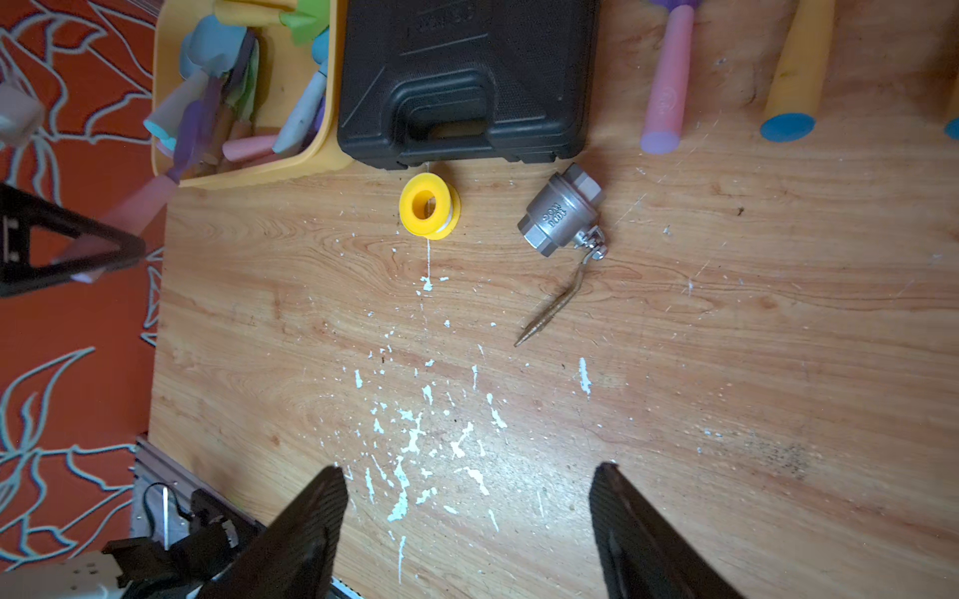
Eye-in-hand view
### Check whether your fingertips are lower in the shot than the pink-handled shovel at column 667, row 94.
Yes.

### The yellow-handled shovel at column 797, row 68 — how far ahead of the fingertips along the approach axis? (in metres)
About 0.180 m.

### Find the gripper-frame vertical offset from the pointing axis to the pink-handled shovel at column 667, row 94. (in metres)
0.099 m up.

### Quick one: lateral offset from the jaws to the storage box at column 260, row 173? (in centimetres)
24.6 cm left.

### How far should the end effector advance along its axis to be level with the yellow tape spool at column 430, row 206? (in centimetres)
About 29.4 cm.

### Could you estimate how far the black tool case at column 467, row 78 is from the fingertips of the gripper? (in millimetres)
About 272 mm.

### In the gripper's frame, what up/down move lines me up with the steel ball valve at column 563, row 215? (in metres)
0.023 m up.

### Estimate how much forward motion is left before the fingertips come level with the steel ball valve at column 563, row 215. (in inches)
About 7.5 in.

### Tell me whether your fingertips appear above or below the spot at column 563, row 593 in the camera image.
Above.

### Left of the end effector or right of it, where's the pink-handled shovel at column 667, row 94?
Right.

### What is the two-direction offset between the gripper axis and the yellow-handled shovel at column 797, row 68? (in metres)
0.199 m right; 0.111 m up.

